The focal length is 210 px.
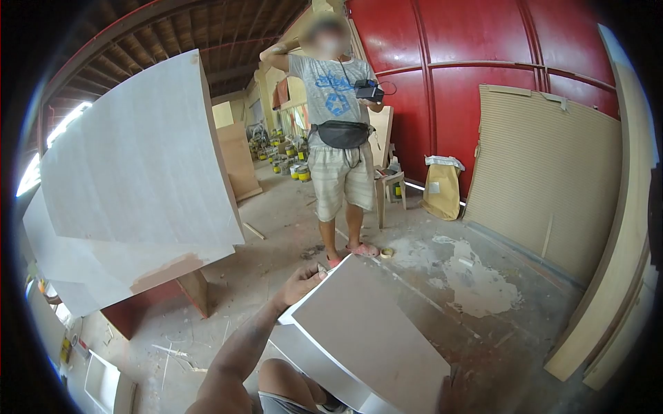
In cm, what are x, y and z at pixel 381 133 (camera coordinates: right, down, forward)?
(41.0, -88.7, 213.1)

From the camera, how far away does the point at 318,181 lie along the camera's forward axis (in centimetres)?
107.1

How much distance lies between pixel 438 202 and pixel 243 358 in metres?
1.897

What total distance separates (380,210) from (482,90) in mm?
1440

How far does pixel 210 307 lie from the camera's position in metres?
1.170

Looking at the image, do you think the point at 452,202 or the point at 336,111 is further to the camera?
the point at 452,202

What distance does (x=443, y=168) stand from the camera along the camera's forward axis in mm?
1740

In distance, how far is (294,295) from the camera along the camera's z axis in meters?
0.426

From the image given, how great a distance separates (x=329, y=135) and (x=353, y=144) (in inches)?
4.88

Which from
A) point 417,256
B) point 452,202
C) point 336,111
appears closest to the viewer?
point 336,111

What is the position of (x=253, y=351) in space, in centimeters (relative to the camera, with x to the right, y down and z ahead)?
(-18.6, 28.2, 35.0)

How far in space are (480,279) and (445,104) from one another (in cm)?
166.4

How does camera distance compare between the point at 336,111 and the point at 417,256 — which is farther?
the point at 417,256

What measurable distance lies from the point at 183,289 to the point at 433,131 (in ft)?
8.297

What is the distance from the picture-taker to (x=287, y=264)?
153.3 centimetres

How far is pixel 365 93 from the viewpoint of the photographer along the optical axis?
0.764 metres

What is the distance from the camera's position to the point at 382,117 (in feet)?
6.747

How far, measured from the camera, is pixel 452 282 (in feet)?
3.778

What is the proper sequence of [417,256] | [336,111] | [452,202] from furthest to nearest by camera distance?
1. [452,202]
2. [417,256]
3. [336,111]

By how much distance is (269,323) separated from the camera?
1.281ft

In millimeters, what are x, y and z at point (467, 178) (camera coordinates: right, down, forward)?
(1216, -373, 1786)

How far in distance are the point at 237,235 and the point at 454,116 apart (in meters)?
2.054
